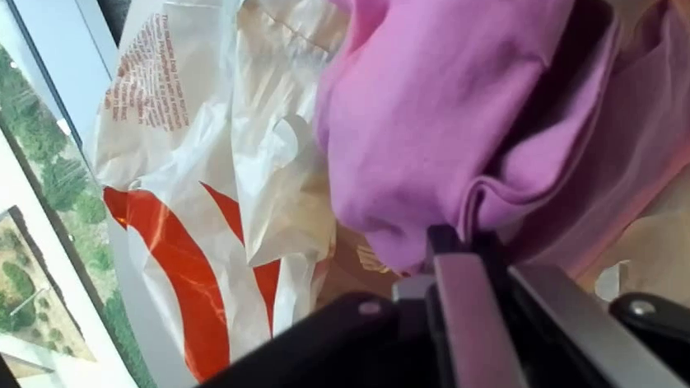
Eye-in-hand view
Estimate the distance that separates the white-and-red plastic carrier bag at pixel (196, 147) and point (206, 351). Give it in m.
0.12m.
Estimate the distance that separates point (278, 13) and point (602, 360). Give it in m.
0.22m.
Estimate the distance that separates point (170, 270) and point (73, 88). Give it in m.
1.24m.
